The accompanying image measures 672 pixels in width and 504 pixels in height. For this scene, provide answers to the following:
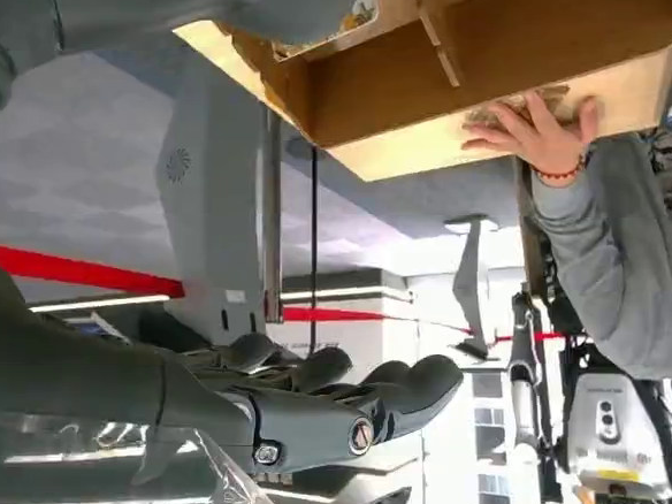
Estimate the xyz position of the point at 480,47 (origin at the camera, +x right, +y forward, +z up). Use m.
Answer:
(0.078, 0.274, 0.111)

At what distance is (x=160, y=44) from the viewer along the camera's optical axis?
163.8 centimetres

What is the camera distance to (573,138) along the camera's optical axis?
575mm

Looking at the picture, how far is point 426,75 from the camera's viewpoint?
0.290 m

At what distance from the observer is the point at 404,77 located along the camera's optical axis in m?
0.297

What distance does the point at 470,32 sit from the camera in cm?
27.9

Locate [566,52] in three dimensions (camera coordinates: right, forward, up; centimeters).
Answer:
(11.3, 25.0, 9.8)

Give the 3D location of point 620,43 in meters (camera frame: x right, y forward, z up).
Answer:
(0.132, 0.238, 0.097)

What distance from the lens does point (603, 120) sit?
0.591 metres

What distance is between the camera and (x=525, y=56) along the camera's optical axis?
260mm

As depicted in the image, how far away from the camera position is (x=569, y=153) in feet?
1.941

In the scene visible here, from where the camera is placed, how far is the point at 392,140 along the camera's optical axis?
0.634 meters
